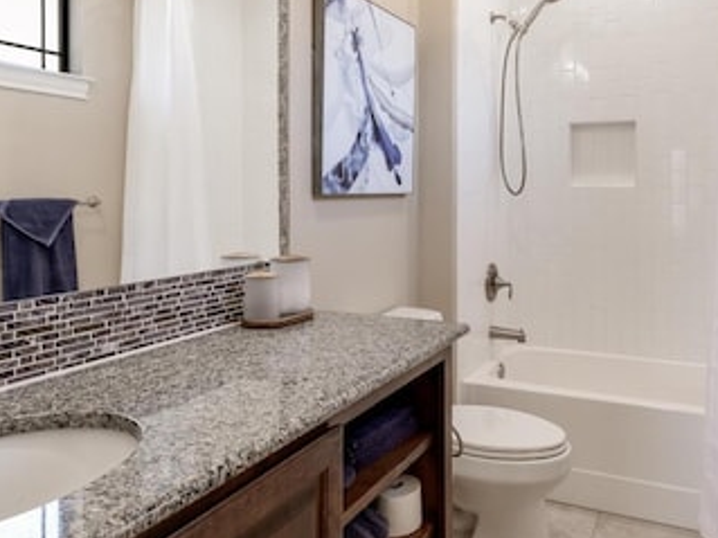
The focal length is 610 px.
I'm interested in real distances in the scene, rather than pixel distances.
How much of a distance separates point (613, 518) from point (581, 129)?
1.73 metres

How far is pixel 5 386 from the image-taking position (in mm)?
1147

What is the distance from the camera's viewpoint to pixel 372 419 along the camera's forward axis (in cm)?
144

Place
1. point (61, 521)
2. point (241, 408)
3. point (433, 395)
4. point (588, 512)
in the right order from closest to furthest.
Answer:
point (61, 521), point (241, 408), point (433, 395), point (588, 512)

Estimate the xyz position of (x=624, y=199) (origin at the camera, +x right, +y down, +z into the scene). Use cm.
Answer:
(129, -34, 282)

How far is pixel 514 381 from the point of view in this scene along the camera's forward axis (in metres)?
2.80

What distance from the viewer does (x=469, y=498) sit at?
1.99 metres

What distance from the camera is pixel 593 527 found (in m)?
2.31

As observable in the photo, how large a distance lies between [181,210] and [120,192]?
0.61 ft

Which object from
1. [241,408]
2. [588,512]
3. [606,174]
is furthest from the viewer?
[606,174]

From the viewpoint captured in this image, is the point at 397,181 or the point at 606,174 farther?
the point at 606,174

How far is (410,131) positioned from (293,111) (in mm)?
694

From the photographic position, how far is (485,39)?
2700mm

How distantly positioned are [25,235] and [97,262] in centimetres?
16

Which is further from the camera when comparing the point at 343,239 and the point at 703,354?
the point at 703,354

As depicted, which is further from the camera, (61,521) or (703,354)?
(703,354)

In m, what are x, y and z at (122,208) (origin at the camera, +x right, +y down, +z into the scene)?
(-0.49, -0.14, 1.31)

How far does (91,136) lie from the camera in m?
1.23

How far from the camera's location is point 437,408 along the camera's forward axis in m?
1.56

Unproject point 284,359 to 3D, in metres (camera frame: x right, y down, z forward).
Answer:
(-0.15, 0.18, 1.32)

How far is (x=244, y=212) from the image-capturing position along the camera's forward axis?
5.46 ft

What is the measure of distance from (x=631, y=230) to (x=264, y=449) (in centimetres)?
244

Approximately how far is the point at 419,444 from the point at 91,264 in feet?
2.75
